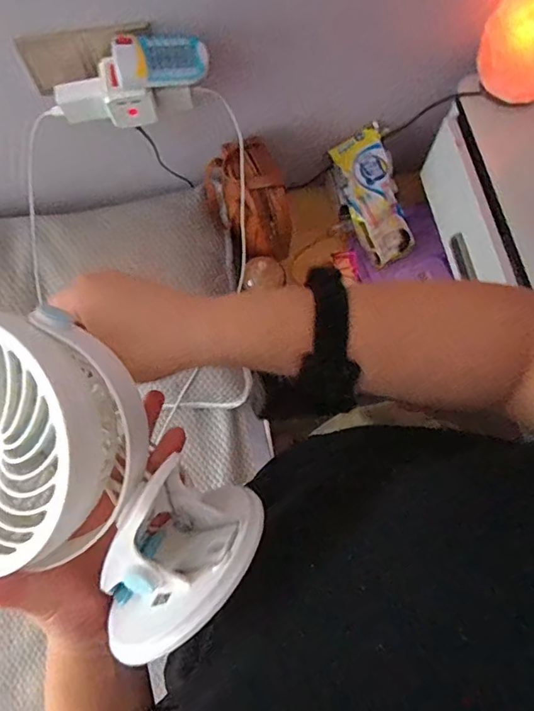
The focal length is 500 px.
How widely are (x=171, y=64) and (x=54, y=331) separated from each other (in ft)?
1.72

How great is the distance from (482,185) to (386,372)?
53.3 centimetres

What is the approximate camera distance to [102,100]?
0.66 m

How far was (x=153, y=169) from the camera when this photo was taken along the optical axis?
33.92 inches

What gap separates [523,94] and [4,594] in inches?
32.76

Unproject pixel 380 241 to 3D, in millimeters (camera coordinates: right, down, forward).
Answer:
(204, -206, 907)

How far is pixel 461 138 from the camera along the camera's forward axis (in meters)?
0.77

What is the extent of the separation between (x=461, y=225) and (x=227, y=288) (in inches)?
15.44

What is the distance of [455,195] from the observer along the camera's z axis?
793mm

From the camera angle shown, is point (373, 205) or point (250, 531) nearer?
point (250, 531)

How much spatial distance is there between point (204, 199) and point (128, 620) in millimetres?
743

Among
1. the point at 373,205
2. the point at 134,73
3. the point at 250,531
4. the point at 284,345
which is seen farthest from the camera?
the point at 373,205

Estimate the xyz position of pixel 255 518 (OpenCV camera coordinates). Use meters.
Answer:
(-0.006, 0.086, 0.266)

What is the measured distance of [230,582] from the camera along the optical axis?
243 millimetres

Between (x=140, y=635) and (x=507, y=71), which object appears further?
(x=507, y=71)

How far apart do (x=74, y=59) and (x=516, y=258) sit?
65.3 cm

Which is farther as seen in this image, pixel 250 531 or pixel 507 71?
pixel 507 71

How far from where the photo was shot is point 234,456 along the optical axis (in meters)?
0.88

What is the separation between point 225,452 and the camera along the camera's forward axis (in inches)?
34.55

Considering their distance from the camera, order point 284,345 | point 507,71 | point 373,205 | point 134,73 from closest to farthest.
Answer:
point 284,345 → point 134,73 → point 507,71 → point 373,205

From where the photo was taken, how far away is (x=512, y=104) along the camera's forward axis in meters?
0.73

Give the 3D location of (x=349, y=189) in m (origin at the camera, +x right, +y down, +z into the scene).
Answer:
(0.149, -0.299, 0.903)

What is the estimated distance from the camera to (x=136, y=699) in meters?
0.32
